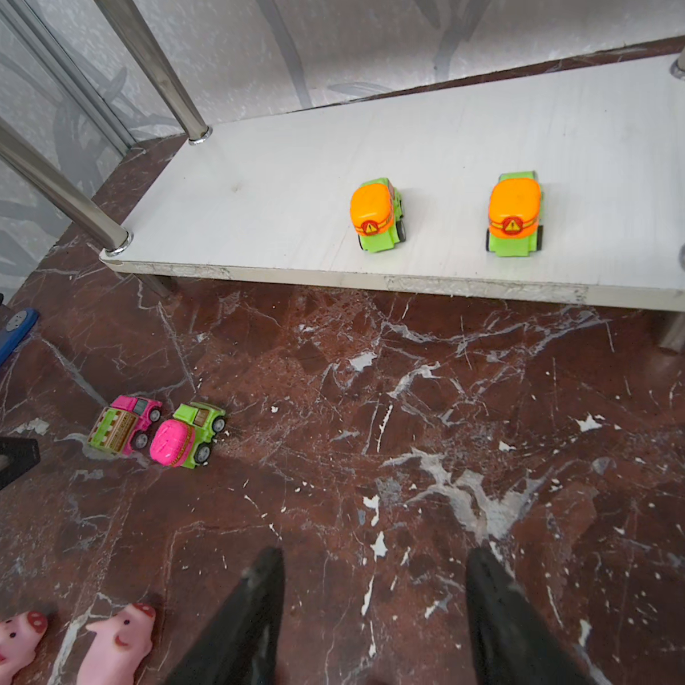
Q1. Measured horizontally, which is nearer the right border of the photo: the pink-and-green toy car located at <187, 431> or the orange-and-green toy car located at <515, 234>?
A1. the orange-and-green toy car

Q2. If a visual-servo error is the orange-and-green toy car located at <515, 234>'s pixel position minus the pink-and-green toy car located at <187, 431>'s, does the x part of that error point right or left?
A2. right

